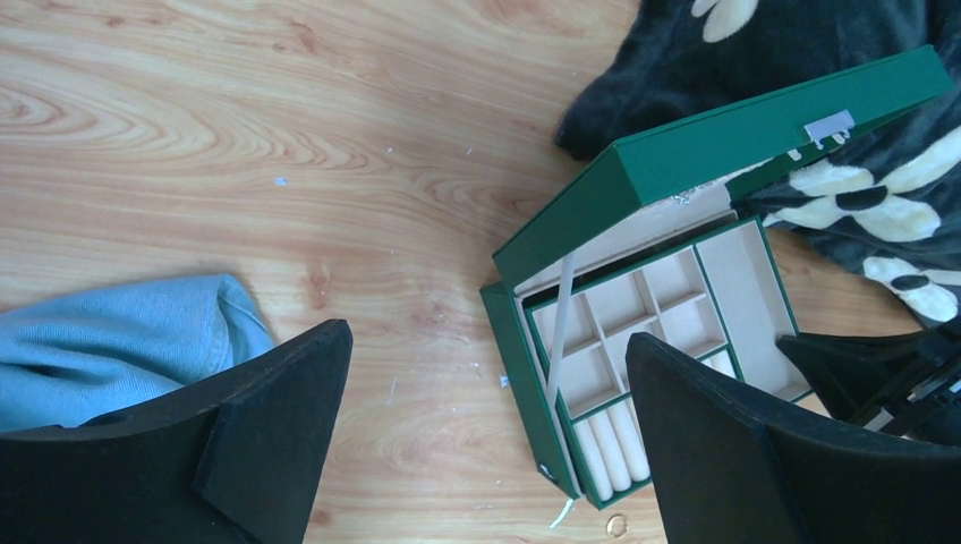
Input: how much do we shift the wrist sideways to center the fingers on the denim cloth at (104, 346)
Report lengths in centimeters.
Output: The arm's lateral step to align the jaws with the denim cloth at (104, 346) is 21.9 centimeters left.
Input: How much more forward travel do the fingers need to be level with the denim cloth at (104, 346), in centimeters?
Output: The axial distance from the jaws to the denim cloth at (104, 346) is 6.0 centimeters.
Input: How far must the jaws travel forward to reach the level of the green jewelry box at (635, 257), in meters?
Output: To be level with the green jewelry box at (635, 257), the gripper must still advance 0.180 meters.
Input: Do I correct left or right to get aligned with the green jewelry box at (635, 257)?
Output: The green jewelry box at (635, 257) lies to the gripper's right.
